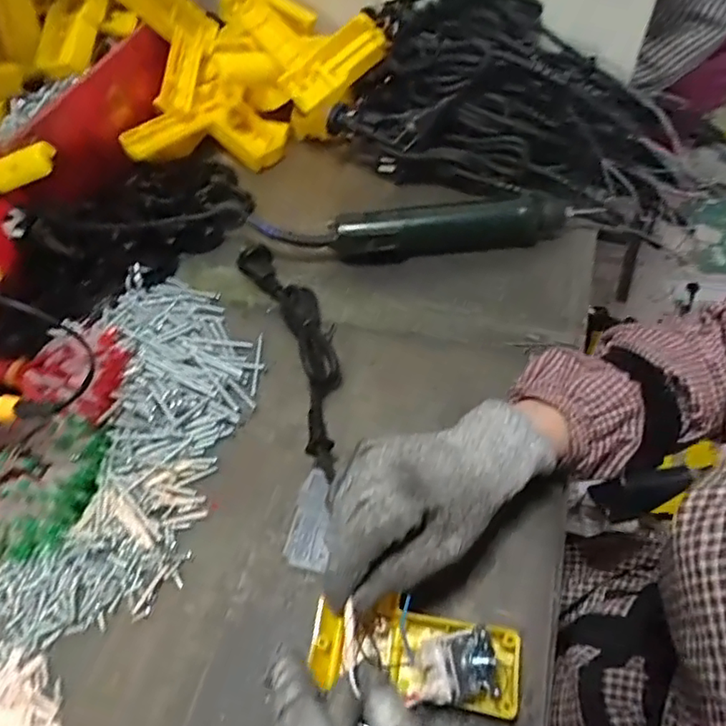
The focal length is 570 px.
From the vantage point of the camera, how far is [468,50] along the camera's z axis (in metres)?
0.526

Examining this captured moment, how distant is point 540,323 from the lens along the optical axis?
0.480 metres

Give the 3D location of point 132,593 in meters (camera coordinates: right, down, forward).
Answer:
(-0.150, 0.150, 0.372)

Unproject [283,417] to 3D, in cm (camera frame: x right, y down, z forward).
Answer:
(-6.2, 4.3, 44.6)

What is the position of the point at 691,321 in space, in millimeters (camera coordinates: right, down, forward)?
(236, -30, 411)

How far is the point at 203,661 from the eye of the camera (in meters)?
0.350

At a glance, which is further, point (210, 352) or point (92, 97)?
point (92, 97)

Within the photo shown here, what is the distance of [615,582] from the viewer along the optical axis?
19.48 inches

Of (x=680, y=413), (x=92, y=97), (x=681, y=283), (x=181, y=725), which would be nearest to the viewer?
(x=181, y=725)

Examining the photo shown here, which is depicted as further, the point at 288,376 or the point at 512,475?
the point at 288,376

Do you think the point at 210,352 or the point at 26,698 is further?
the point at 210,352

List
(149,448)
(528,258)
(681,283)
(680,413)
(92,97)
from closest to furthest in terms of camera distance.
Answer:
(680,413)
(149,448)
(528,258)
(92,97)
(681,283)

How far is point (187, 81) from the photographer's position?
61.9cm

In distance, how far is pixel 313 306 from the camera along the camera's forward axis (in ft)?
1.629

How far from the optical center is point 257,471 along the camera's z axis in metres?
0.425

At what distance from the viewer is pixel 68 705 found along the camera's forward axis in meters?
0.339

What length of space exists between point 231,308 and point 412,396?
18.9 centimetres

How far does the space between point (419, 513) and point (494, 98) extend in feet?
1.447

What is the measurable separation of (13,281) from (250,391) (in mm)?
241

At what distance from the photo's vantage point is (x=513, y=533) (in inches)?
14.97

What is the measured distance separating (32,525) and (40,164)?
0.970ft

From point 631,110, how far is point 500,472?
51.7cm

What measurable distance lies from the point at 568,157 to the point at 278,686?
0.518m
